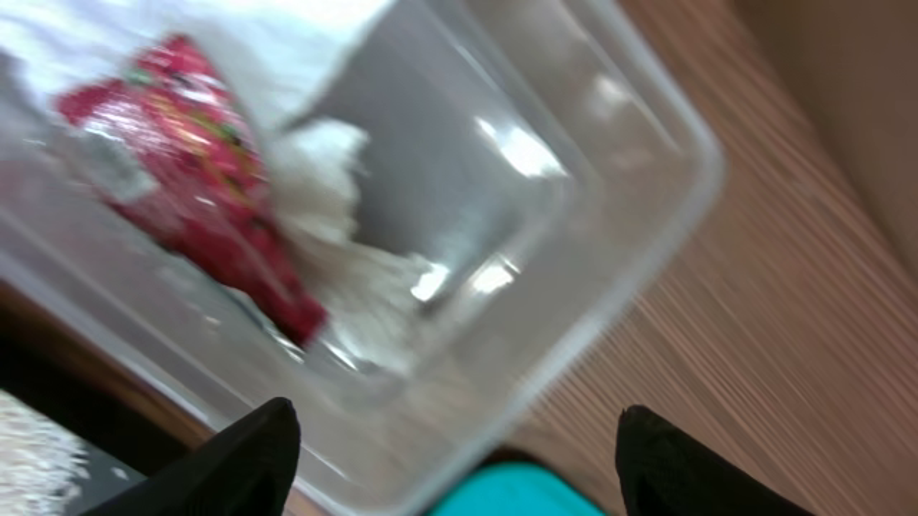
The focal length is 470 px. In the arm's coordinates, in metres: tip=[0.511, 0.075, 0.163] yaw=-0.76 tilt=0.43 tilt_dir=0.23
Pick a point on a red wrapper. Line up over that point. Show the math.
Red wrapper: at (180, 178)
Spot straight below the gripper: (391, 301)
Offset right in the picture ≈ -0.089 m
Offset up in the picture ≈ 0.056 m
Picture right, in the arm's axes = (cos(yaw), sin(yaw)) = (cos(-0.76), sin(-0.76)) = (0.725, -0.689)
Picture up, in the arm's axes = (-sin(yaw), cos(yaw)) = (0.689, 0.725)
Move = offset right × picture right + offset up × picture up = -0.089 × (0.725, -0.689) + 0.056 × (0.689, 0.725) = (-0.026, 0.102) m
Target = tip + move = (0.511, 0.075) + (-0.026, 0.102) = (0.485, 0.177) m
Distance to move = √((-0.026)² + 0.102²) = 0.105 m
Already lined up (within 0.02 m)? 0.105 ≥ 0.02, so no
